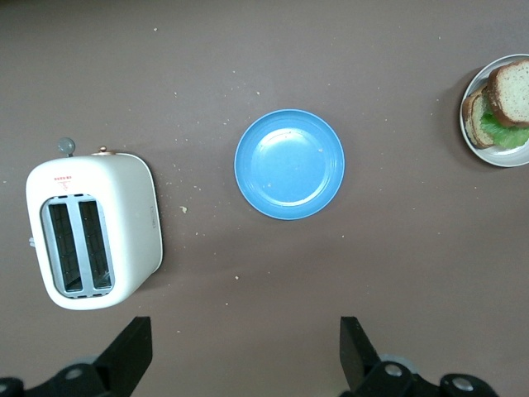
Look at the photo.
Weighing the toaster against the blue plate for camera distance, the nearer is the toaster.
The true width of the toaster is nineteen centimetres.
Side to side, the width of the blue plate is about twenty centimetres.
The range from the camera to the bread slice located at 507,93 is fifty-two centimetres.
